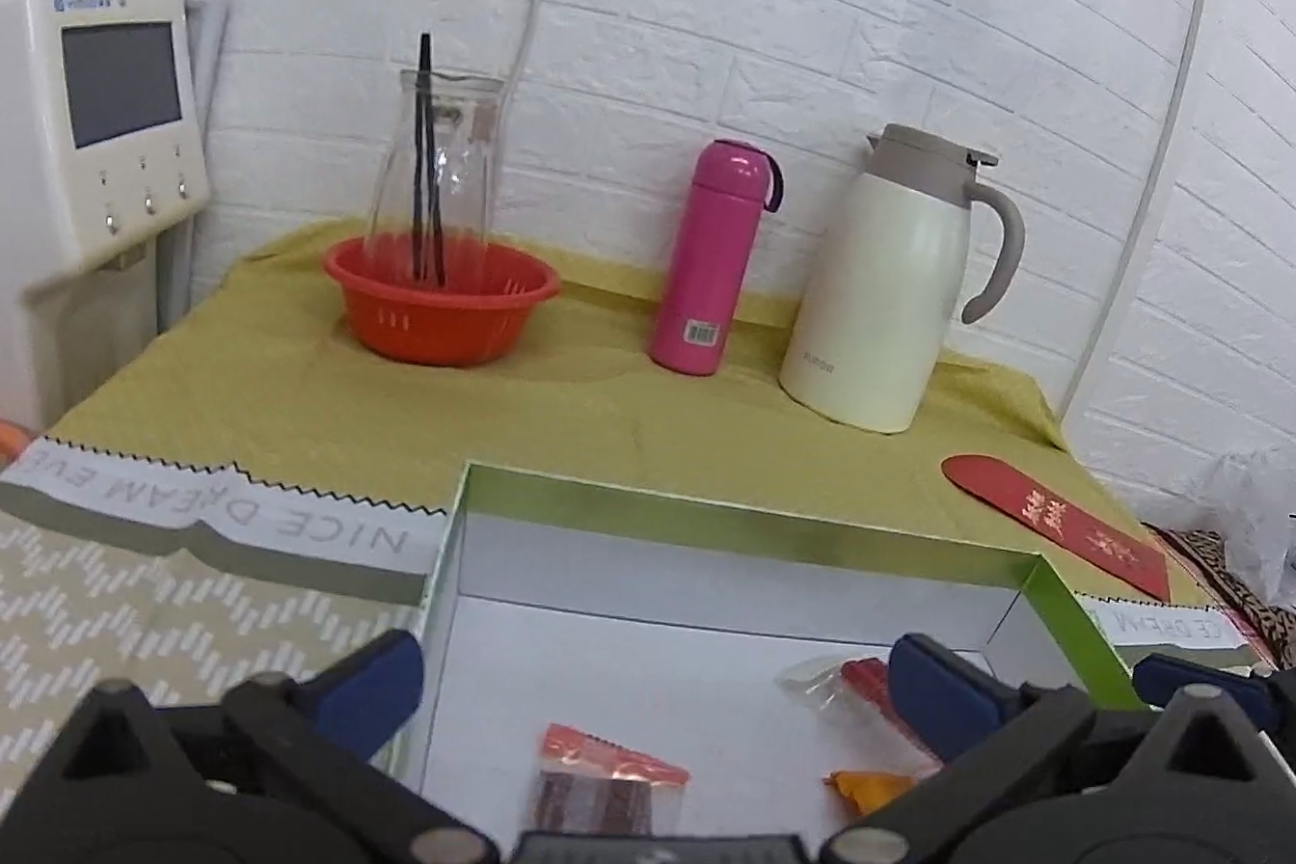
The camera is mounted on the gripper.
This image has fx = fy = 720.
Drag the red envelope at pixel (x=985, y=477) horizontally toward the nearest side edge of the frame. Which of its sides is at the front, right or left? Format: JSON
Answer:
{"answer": "right"}
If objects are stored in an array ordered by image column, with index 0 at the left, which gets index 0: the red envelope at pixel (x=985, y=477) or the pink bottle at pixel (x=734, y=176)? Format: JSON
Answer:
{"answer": "the pink bottle"}
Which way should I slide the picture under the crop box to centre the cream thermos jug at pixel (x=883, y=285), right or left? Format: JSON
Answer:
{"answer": "left"}
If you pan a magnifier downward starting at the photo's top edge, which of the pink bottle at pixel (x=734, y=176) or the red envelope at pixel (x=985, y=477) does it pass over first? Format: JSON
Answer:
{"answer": "the pink bottle"}
